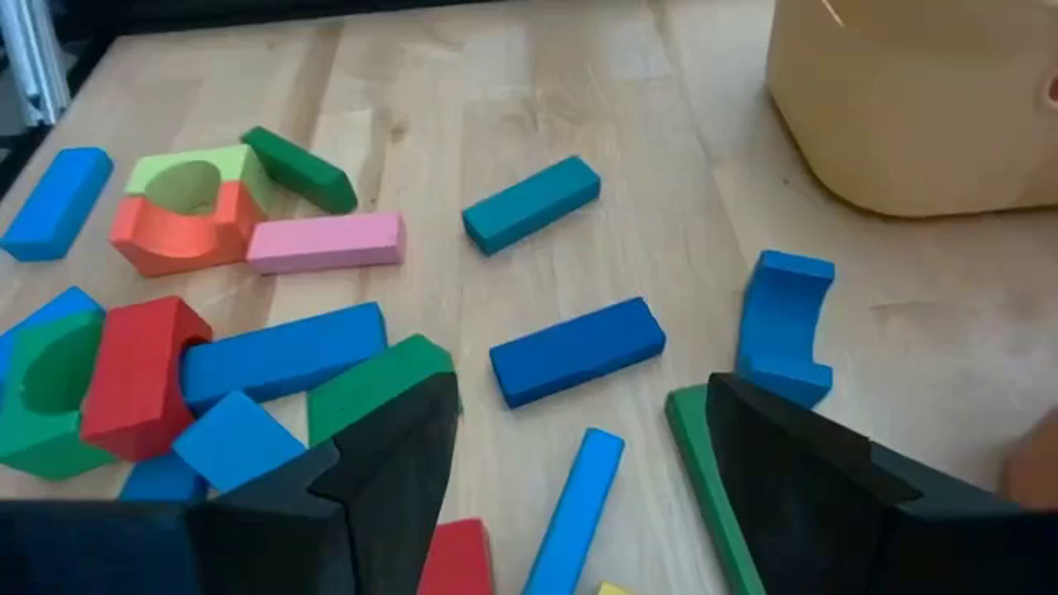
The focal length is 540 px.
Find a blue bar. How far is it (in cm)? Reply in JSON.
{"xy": [579, 511], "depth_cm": 17.8}
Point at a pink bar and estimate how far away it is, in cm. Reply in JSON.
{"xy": [347, 240], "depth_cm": 26.4}
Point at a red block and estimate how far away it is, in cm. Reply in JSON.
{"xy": [138, 414], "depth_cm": 20.1}
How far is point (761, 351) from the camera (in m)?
0.222
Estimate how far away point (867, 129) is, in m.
0.238
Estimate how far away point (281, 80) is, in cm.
37.6
